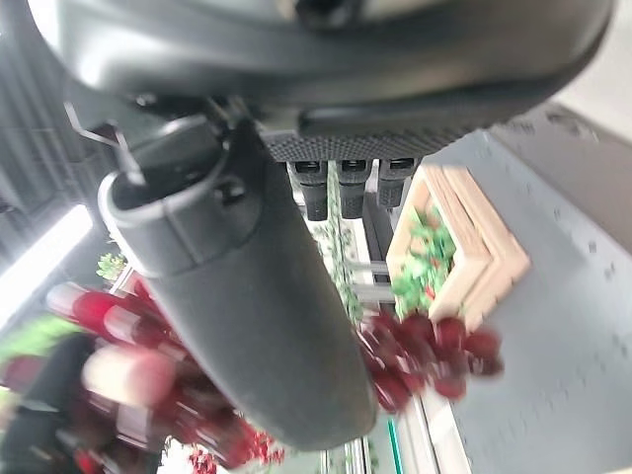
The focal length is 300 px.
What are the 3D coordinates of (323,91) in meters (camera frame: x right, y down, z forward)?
(0.001, -0.026, 0.050)

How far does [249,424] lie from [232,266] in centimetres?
11.1

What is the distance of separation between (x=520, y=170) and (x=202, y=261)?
2.186 ft

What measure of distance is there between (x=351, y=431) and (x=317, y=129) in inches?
3.15

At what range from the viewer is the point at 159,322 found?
0.464ft

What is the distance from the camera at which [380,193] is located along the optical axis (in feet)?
0.56

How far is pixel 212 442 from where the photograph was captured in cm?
12.7

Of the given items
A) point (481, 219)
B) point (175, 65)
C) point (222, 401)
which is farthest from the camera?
point (481, 219)

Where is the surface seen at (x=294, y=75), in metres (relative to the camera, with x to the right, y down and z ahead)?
(-0.003, -0.026, 0.047)

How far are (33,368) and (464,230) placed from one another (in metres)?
0.57

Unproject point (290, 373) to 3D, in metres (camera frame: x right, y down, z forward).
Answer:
(-0.005, 0.029, 0.066)

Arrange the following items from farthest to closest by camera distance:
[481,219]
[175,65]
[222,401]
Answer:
[481,219] → [222,401] → [175,65]

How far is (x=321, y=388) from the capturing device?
7.1 centimetres

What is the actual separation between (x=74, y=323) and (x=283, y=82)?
15.2cm

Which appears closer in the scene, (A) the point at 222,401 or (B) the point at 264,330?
(B) the point at 264,330

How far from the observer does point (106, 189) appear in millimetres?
54

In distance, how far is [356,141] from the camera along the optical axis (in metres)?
0.09

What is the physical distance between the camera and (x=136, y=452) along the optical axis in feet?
0.44

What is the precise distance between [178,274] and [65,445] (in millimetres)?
135

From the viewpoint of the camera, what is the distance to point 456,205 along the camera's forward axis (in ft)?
1.90

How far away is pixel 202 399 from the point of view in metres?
0.13

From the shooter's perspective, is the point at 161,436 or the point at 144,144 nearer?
the point at 144,144

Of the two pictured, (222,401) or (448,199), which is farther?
(448,199)
